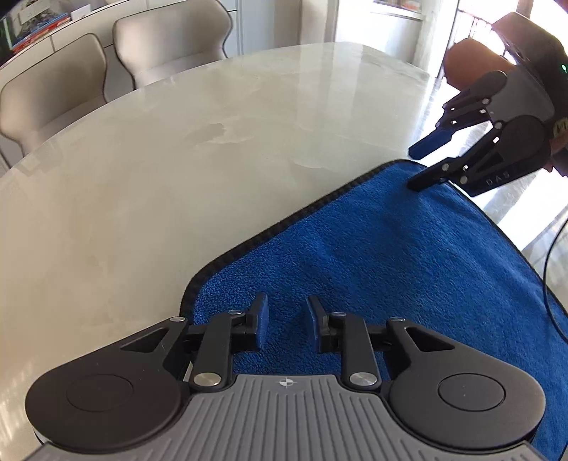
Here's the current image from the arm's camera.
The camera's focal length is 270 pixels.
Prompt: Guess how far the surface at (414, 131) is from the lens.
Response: Roughly 306 millimetres

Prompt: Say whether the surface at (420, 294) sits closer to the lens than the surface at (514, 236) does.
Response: Yes

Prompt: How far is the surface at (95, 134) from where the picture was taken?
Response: Roughly 292 millimetres

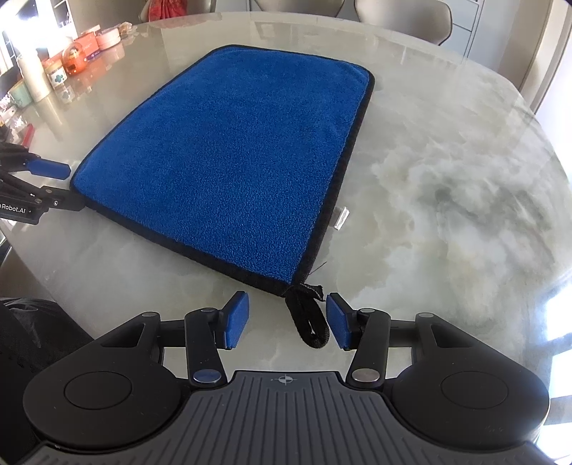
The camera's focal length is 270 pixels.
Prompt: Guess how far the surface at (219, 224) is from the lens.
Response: Roughly 206 millimetres

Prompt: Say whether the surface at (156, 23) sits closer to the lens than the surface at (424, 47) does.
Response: No

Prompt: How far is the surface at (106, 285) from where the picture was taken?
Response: Roughly 182 millimetres

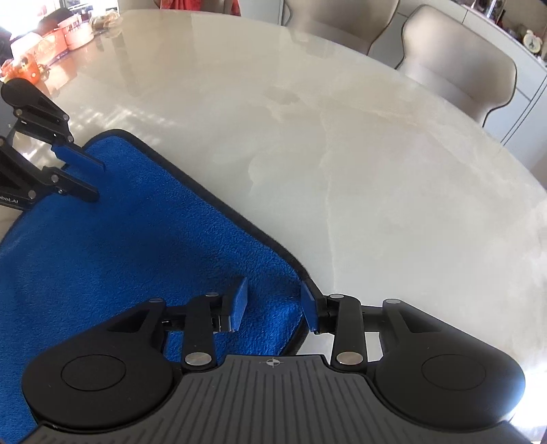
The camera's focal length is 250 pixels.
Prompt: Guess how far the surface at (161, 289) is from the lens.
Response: Roughly 170 millimetres

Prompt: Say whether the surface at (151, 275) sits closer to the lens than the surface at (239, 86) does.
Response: Yes

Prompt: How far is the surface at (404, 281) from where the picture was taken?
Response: Roughly 191 millimetres

